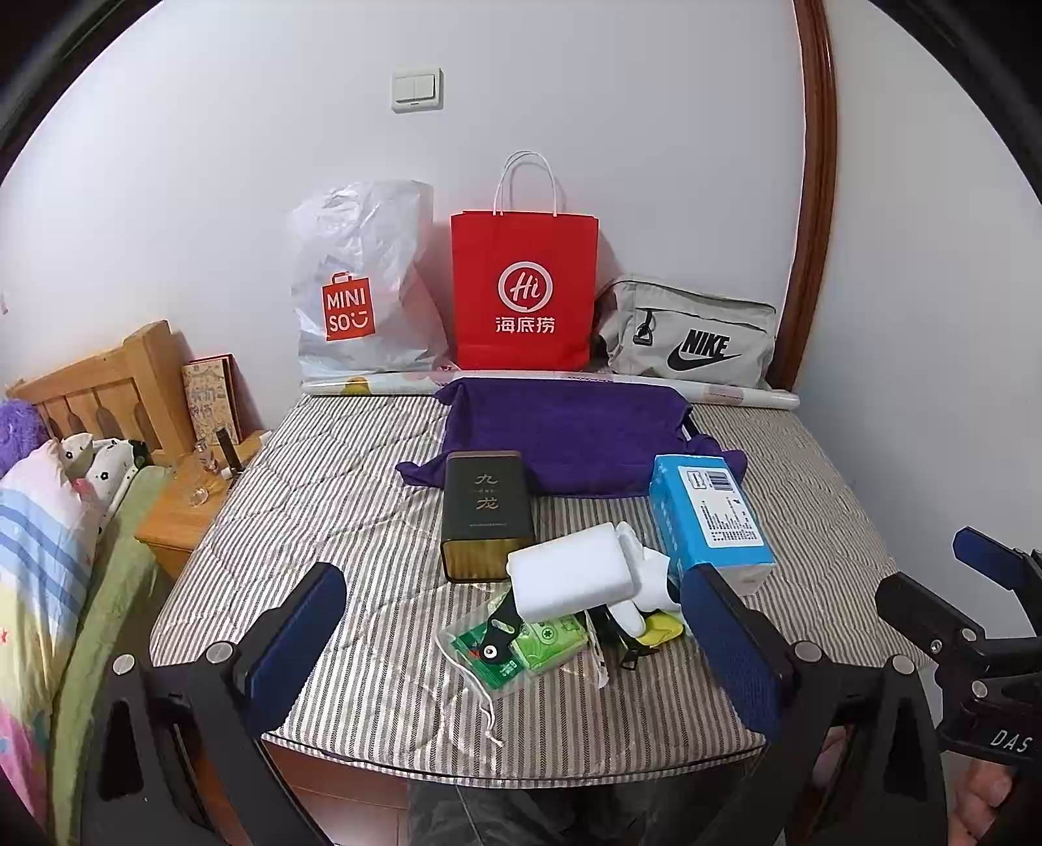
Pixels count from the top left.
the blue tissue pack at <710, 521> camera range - 34 centimetres.
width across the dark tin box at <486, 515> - 8 centimetres.
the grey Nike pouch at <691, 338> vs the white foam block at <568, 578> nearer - The white foam block.
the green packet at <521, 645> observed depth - 28 centimetres.
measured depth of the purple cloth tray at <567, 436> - 54 centimetres.
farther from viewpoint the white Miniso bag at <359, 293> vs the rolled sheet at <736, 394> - The rolled sheet.
